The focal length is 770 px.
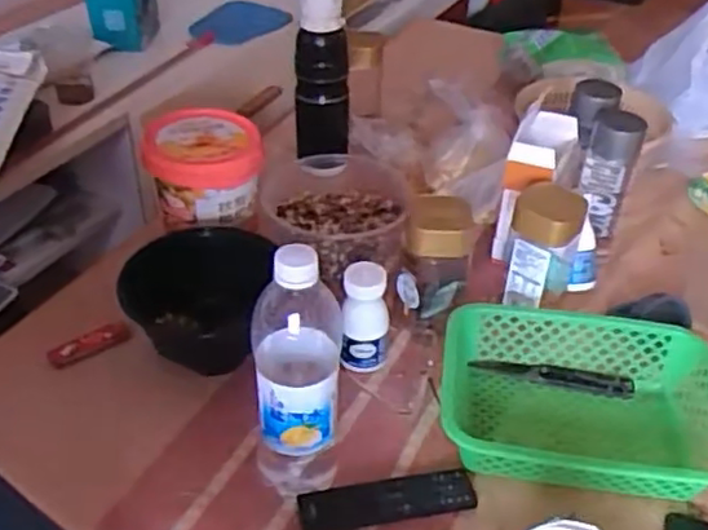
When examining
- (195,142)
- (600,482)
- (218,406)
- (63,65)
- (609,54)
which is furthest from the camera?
(609,54)

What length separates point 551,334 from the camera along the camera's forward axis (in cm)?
76.0

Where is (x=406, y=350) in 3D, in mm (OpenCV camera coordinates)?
(53, 88, 791)

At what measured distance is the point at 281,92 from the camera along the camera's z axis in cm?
120.0

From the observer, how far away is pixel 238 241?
0.822 m

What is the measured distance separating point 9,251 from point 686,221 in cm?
85.3

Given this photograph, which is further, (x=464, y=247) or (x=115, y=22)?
(x=115, y=22)

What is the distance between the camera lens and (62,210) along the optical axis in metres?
1.018

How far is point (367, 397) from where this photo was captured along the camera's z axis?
2.353 ft

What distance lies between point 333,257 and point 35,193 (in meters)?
0.446

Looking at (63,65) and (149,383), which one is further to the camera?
(63,65)

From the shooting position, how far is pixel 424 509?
63.7 cm

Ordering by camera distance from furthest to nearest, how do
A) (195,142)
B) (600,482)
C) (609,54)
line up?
(609,54) > (195,142) > (600,482)

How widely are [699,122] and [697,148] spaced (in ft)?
0.139

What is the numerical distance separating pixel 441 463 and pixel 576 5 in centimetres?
220.8

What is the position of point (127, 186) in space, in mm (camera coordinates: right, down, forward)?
(-310, -107, 1060)

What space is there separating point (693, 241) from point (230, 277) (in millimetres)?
544

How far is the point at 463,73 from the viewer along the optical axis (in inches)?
51.62

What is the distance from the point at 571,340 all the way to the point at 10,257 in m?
0.677

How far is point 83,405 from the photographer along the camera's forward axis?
0.748 meters

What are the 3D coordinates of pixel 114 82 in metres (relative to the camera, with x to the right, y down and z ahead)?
(-0.309, -0.236, 0.999)

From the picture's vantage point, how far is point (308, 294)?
1.936 feet

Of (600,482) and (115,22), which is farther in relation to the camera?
(115,22)
